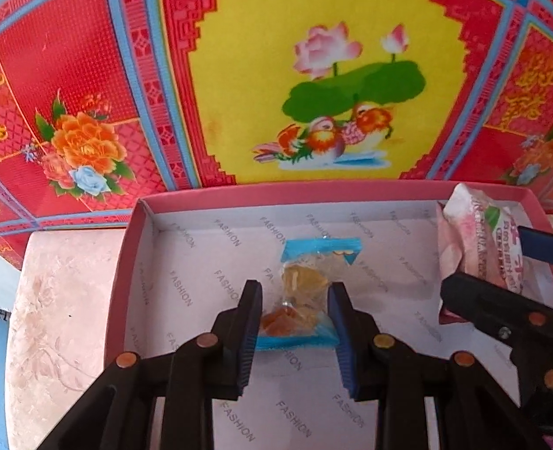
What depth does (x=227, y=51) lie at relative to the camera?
80mm

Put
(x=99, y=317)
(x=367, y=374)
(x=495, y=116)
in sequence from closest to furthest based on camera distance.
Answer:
(x=367, y=374)
(x=495, y=116)
(x=99, y=317)

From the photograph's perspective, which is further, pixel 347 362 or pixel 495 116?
pixel 495 116

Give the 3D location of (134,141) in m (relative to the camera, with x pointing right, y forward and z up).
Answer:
(-0.067, 0.109, 0.038)

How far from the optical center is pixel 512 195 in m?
0.151

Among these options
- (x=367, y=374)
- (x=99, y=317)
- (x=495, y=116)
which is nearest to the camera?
(x=367, y=374)

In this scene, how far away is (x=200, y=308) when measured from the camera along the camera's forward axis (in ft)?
0.439

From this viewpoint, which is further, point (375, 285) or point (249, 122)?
point (375, 285)

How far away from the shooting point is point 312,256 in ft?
0.410

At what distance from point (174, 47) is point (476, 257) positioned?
153mm

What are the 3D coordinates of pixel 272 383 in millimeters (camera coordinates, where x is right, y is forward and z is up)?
(-3, 114, -76)

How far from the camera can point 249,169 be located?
0.435 feet

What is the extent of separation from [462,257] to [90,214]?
8.66 inches

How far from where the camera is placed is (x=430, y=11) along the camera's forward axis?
0.063 m

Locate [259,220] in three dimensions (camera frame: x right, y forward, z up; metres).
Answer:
(-0.010, 0.156, 0.002)

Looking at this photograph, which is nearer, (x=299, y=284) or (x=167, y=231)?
(x=299, y=284)

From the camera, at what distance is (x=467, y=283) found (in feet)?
0.288

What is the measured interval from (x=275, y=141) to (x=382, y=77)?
5.5cm

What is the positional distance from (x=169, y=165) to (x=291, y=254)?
7.5cm

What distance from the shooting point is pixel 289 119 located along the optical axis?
108 mm

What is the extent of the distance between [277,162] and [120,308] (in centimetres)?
10.4

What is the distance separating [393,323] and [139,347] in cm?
13.4

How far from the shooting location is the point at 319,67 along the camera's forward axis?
88mm
